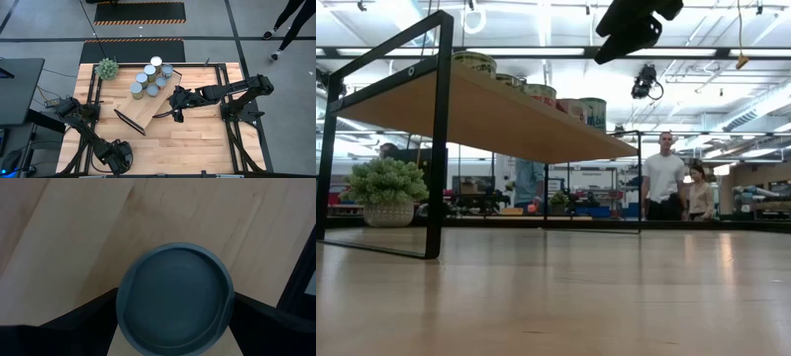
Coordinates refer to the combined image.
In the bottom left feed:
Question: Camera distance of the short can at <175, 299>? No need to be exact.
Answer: 10 cm

